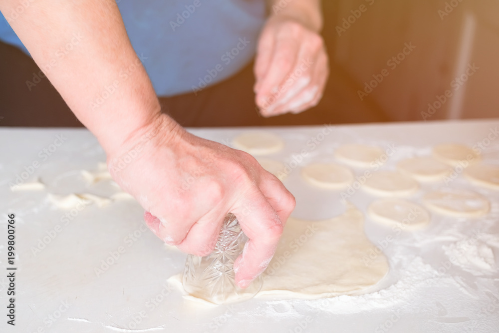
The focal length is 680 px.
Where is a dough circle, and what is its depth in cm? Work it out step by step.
Location: (457, 202)
Endpoints: (422, 199), (490, 206)
Size in the image = √((490 − 422)² + (206 − 199)²) = 68 px
True size ≈ 7.5 cm
Depth = focal length × true size ÷ size in the image = 680 × 7.5 ÷ 68 = 75.0 cm
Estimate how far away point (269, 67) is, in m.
0.839
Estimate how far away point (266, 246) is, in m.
0.559
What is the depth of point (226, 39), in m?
0.964
